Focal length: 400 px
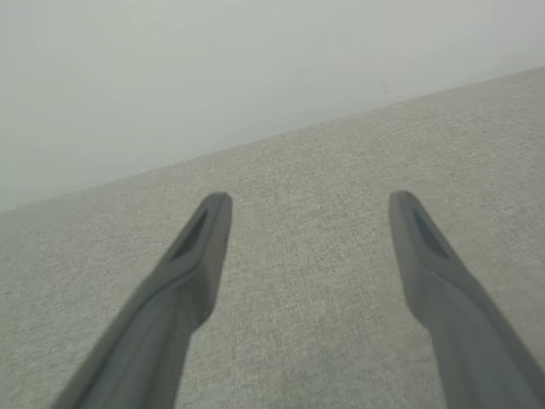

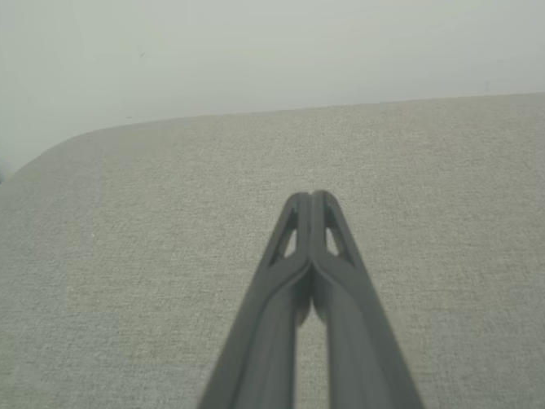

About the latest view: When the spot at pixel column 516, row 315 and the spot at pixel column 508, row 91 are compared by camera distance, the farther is the spot at pixel column 508, row 91.
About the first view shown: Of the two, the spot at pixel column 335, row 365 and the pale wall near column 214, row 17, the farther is the pale wall near column 214, row 17.
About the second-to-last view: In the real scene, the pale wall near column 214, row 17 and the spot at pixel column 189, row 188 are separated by 26.6 cm, point to point.
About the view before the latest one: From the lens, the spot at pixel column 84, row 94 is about 53.1 cm away.
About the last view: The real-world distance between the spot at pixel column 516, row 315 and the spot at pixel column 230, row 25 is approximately 60.1 cm.
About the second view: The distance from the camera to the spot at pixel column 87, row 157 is 48.3 cm.
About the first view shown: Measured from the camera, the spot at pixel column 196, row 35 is 49.8 cm away.
